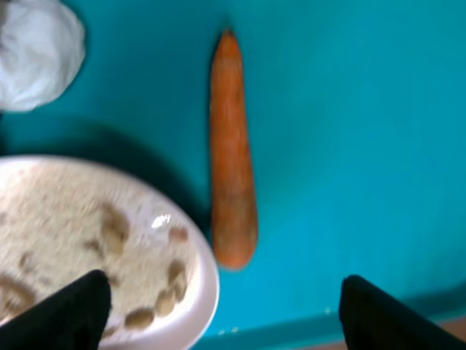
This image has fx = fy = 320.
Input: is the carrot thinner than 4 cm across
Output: Yes
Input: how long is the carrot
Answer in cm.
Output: Around 12.8 cm
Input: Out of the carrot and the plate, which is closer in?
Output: The carrot
